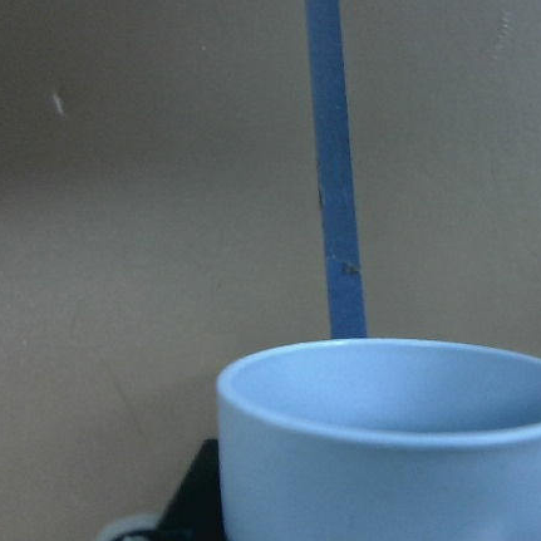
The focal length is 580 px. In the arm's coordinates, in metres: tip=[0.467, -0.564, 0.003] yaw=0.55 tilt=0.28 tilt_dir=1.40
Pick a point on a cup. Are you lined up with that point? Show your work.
Cup: pixel (401, 468)
Going straight down, the gripper lands at: (402, 452)
Error right in the picture ≈ -0.015 m
Error up in the picture ≈ 0.013 m, ignoring height (the point only appears below the landing spot because of the viewpoint)
Picture right, in the arm's axes = (cos(yaw), sin(yaw)) = (cos(0.55), sin(0.55)) = (0.853, 0.523)
Picture up, in the arm's axes = (-sin(yaw), cos(yaw)) = (-0.523, 0.853)
Move = error right × picture right + error up × picture up = -0.015 × (0.853, 0.523) + 0.013 × (-0.523, 0.853) = (-0.020, 0.003) m
Target = tip + move = (0.467, -0.564) + (-0.020, 0.003) = (0.447, -0.561) m
Distance to move = √((-0.020)² + 0.003²) = 0.02022 m
Lined up (within 0.02 m)? 0.02022 ≥ 0.02, so no
